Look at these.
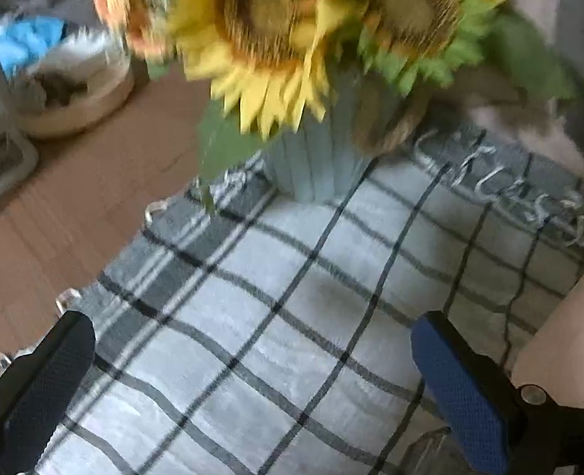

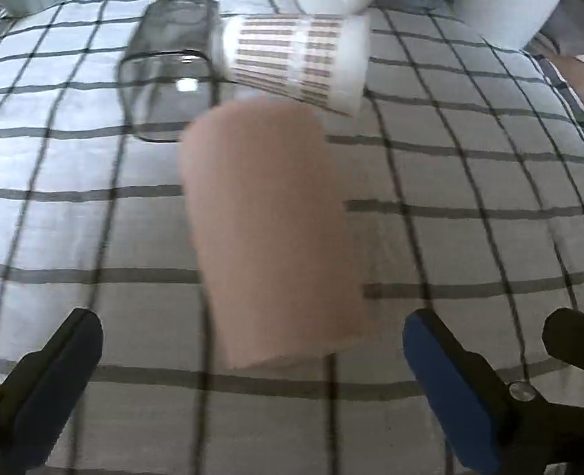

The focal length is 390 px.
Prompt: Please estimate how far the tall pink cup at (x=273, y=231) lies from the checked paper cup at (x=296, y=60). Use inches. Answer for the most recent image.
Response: 5.2

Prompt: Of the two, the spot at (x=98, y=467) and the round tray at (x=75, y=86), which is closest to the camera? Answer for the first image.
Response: spot at (x=98, y=467)

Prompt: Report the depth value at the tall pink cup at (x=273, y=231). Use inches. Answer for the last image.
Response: 5.9

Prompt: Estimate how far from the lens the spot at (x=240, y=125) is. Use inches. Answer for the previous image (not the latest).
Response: 7.2

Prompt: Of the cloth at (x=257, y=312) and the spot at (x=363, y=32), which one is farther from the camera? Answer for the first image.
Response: cloth at (x=257, y=312)

